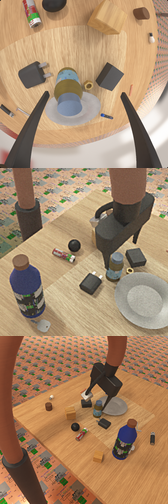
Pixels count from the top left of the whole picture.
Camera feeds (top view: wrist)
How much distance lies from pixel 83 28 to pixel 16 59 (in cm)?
14.9

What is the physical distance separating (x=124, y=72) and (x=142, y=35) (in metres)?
0.128

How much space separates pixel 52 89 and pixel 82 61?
0.095 metres

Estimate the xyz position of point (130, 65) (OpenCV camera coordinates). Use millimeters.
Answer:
(132, -52, 174)

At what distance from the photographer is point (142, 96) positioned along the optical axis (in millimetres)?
295

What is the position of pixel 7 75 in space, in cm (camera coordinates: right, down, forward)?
(-18.7, -2.2, 10.9)

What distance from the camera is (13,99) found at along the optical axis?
0.147 m

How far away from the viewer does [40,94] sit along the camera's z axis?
16.0 cm

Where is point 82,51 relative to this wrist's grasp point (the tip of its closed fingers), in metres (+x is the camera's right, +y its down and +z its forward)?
(-0.003, -0.077, 0.034)

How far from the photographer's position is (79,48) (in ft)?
0.417

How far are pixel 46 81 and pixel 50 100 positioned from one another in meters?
0.045

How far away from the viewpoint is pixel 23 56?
0.341 feet

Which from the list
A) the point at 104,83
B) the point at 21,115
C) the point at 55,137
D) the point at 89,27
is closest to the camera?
the point at 89,27

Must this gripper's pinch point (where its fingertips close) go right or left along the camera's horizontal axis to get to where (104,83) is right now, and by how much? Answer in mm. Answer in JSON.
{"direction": "right", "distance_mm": 43}

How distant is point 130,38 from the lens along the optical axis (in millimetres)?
131

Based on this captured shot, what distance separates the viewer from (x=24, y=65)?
11.5 centimetres

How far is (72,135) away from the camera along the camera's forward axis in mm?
341

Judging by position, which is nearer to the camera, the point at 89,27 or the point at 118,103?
the point at 89,27

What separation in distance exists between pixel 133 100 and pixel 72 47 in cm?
33.6

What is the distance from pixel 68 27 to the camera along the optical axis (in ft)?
0.330

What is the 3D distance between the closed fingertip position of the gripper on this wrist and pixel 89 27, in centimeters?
12.0

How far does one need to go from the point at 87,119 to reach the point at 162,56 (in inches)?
95.97

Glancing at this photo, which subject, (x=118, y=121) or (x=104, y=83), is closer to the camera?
(x=104, y=83)

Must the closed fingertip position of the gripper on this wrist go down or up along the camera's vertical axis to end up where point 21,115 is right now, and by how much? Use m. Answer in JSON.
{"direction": "down", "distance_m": 0.105}

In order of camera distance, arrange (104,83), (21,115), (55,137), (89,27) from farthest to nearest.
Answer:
(55,137)
(21,115)
(104,83)
(89,27)

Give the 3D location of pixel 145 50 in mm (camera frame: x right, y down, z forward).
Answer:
(193, -104, 157)
